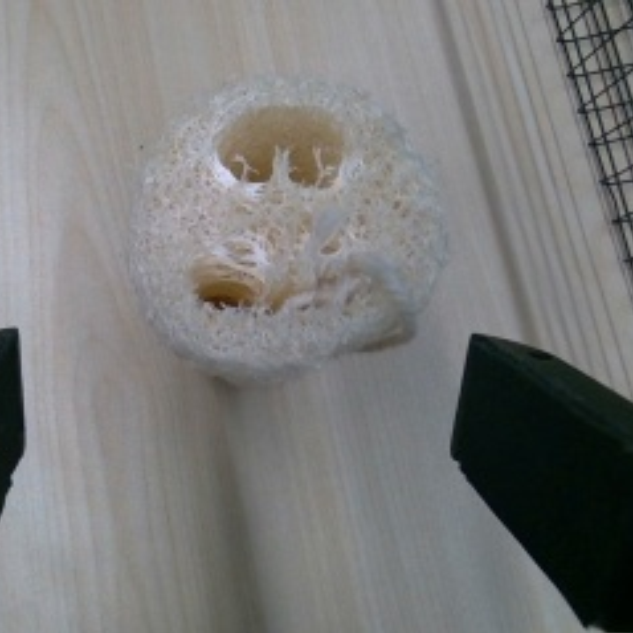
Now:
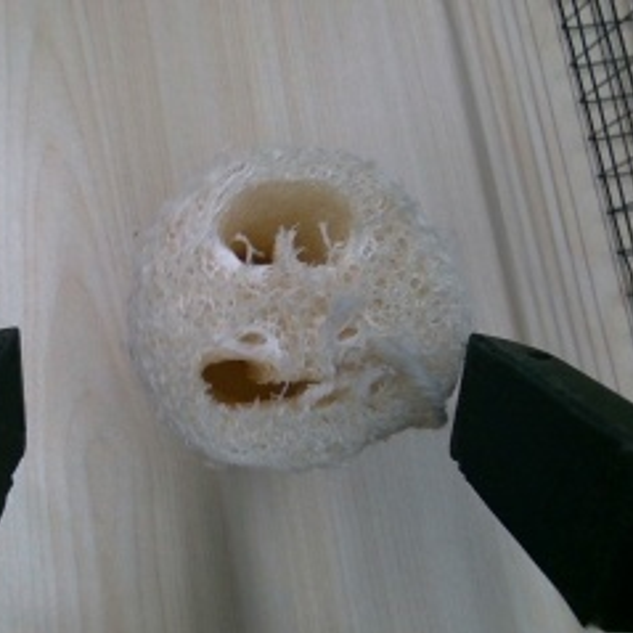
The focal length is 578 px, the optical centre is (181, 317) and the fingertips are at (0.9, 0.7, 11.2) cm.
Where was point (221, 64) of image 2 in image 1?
[210, 24]
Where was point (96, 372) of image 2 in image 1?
[101, 316]
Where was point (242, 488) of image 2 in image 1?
[245, 423]
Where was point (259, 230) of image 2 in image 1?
[256, 153]
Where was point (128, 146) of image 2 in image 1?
[126, 105]
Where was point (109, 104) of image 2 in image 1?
[105, 66]
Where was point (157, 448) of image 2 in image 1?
[162, 387]
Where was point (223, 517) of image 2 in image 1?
[229, 456]
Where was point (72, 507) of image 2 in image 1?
[82, 447]
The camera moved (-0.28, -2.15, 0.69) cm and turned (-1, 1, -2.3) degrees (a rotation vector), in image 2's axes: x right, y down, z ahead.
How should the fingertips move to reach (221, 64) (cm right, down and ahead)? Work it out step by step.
Match in image 1: (210, 24)
Lens distortion: small
Corrected for the turn = (210, 24) rotated by (1, -1, 2.3) degrees = (212, 13)
Disparity in y = 13 - 64 = -51 px
Pixels from centre = 13 - 317 = -304 px
Depth = (focal length · move down - pixels from centre · move ahead) / disparity = (578 · (-2.15) - (-304) · 0.69) / (-51) = (-1242.7 - (-209.76)) / (-51) = -1032.94 / (-51) = 20.3 cm
Right of the camera = (x - centre x) · depth / focal length = (221 - 181) · 20.3 / 578 = 1.4 cm
Down from the camera = (y - centre y) · depth / focal length = (64 - 317) · 20.3 / 578 = -8.9 cm
From the fingertips = (right, down, depth) - fingertips = (1.4, -8.9, 20.3) - (0.9, 0.7, 11.2) = (0.5, -9.6, 9.1) cm
Between the fingers? no
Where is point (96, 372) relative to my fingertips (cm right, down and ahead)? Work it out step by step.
Match in image 1: (101, 316)
Lens distortion: small
Corrected for the turn = (101, 316) rotated by (1, -1, 2.3) degrees = (91, 302)
Disparity in y = 302 - 372 = -70 px
Pixels from centre = 302 - 317 = -15 px
Depth = (focal length · move down - pixels from centre · move ahead) / disparity = (578 · (-2.15) - (-15) · 0.69) / (-70) = (-1242.7 - (-10.35)) / (-70) = -1232.35 / (-70) = 17.6 cm
Right of the camera = (x - centre x) · depth / focal length = (96 - 181) · 17.6 / 578 = -2.6 cm
Down from the camera = (y - centre y) · depth / focal length = (372 - 317) · 17.6 / 578 = 1.7 cm
From the fingertips = (right, down, depth) - fingertips = (-2.6, 1.7, 17.6) - (0.9, 0.7, 11.2) = (-3.5, 1.0, 6.4) cm
Between the fingers? no
